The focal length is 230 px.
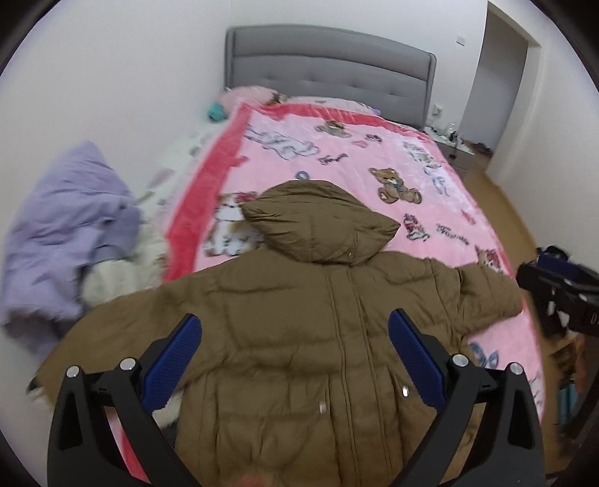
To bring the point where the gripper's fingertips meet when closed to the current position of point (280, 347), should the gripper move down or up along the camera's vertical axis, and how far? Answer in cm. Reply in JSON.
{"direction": "down", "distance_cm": 12.7}

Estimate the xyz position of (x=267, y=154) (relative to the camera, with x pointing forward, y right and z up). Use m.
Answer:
(0.856, -0.114, 0.388)

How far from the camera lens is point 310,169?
2.644 ft

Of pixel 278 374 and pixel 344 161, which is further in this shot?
pixel 344 161

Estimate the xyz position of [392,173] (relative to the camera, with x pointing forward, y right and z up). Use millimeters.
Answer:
(833, 387, 315)

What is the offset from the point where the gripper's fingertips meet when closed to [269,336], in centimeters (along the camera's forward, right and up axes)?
(24.2, -4.6, -10.9)

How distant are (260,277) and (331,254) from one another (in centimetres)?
16.1

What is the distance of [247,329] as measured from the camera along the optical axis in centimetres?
37.6

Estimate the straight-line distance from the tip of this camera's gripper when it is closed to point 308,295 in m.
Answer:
0.311

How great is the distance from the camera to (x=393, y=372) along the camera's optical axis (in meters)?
0.346

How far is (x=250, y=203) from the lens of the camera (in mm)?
544

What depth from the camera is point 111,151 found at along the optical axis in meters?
0.524

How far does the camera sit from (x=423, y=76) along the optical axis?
1.165 meters

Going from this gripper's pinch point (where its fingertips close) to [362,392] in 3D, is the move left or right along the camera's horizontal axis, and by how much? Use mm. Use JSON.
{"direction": "right", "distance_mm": 112}

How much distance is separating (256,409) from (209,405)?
0.249 ft

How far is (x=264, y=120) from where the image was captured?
1087 millimetres

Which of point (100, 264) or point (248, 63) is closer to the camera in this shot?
point (100, 264)

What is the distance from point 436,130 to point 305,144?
1.409 metres

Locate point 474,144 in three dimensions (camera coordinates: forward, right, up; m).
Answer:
(2.571, 2.874, 1.741)

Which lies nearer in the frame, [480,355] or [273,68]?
[480,355]

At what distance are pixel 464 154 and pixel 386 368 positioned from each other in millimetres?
1878

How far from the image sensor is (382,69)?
3.905 ft

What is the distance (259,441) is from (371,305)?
1.056 ft

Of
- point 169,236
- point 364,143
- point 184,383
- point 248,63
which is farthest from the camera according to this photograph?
point 248,63

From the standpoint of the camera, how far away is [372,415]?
0.986ft

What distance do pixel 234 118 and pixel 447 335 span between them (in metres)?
1.284

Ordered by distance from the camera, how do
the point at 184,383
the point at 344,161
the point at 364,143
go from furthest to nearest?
the point at 364,143 → the point at 344,161 → the point at 184,383
